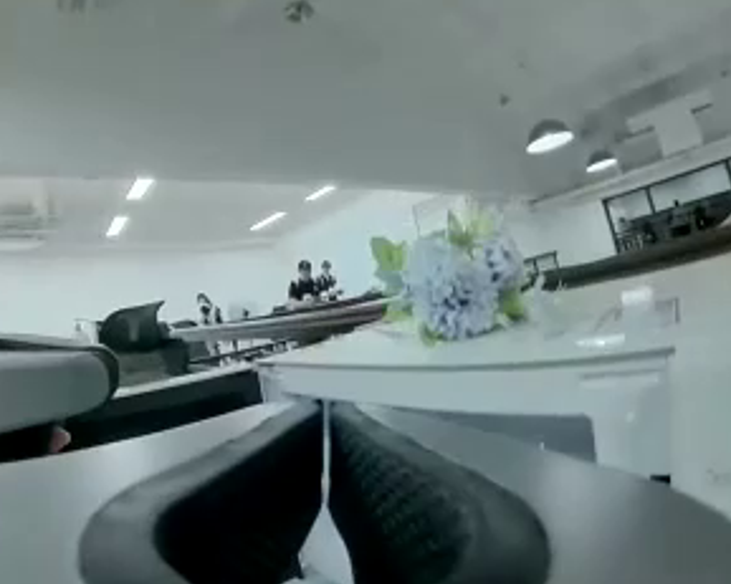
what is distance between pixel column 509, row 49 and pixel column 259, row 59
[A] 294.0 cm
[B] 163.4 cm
A
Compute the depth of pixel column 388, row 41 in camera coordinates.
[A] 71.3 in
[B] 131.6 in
B
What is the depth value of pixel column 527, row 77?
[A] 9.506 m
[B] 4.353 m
B
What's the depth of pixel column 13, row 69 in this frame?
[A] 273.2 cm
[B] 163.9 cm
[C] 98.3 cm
B
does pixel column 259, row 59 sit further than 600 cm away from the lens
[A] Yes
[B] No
B
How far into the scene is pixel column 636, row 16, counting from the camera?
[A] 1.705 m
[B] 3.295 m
B
